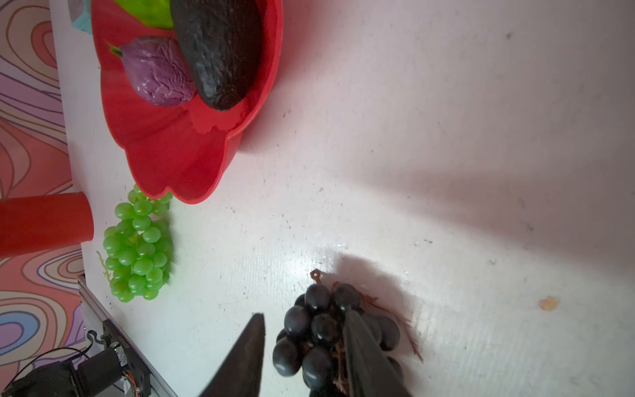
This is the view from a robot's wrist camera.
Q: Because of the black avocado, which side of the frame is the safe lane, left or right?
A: right
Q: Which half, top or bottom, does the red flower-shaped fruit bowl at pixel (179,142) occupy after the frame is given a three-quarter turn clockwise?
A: bottom
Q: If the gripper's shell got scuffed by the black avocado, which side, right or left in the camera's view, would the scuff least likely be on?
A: right
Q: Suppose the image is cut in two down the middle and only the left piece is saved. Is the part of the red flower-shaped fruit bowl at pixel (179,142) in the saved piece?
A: yes
